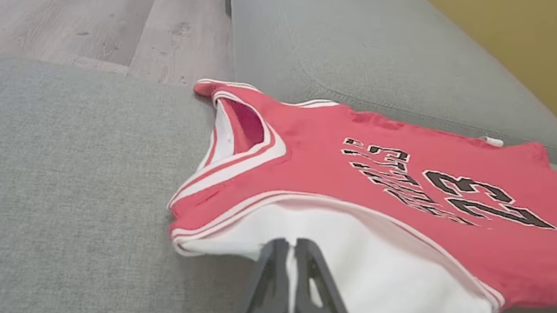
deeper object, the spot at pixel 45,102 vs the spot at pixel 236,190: the spot at pixel 45,102
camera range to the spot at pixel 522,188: 37.2 cm
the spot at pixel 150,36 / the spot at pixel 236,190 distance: 127.4 cm
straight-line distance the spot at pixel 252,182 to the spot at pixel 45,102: 17.9 cm
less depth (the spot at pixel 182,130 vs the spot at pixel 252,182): the spot at pixel 252,182
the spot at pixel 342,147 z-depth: 34.6 cm
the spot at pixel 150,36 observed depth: 138.1 cm
